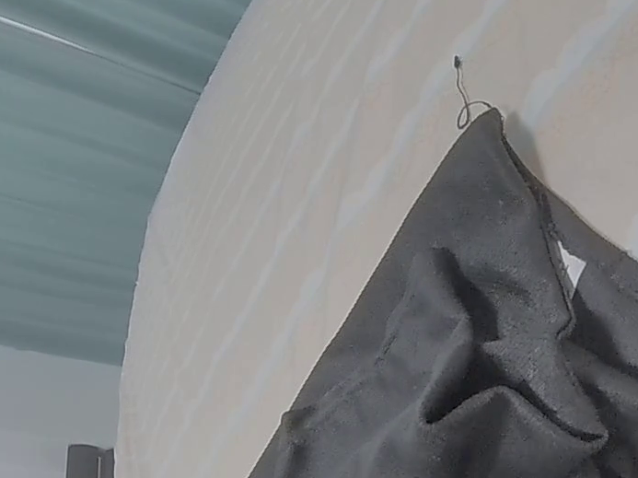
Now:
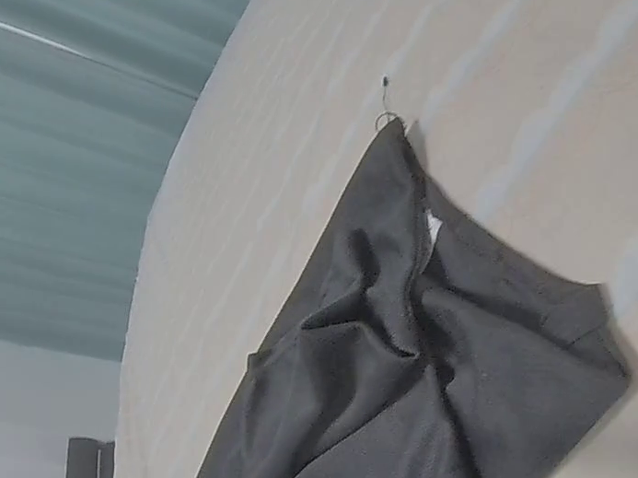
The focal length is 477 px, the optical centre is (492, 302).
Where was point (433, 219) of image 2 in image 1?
[569, 256]
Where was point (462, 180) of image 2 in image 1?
[602, 198]
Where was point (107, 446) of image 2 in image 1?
[107, 455]
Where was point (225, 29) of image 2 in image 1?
[231, 19]
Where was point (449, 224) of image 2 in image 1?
[600, 266]
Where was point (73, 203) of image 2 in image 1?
[72, 203]
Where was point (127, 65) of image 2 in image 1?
[128, 59]
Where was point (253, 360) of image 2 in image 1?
[289, 419]
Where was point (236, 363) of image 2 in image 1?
[259, 411]
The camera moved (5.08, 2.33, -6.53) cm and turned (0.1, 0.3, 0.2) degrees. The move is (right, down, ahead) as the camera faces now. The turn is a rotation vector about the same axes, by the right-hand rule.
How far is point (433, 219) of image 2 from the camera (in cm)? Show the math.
In image 1: (569, 256)
Lens distortion: small
With the camera's turn undone = (569, 256) rotated by (-0.1, -0.3, -0.2) degrees = (566, 257)
Shift in x = 566 - 433 = 133 px
Pixels from centre = 566 - 492 = 74 px
Depth = (focal length · move right - pixels from centre · move ahead) / shift = (477 · 5.08 - 74 · (-6.53)) / 133 = (2423.16 - (-483.22)) / 133 = 2906.38 / 133 = 21.9 cm
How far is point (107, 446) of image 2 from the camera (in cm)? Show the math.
In image 1: (107, 455)
Lens distortion: too large to triangulate
Estimated depth ≈ 191.8 cm
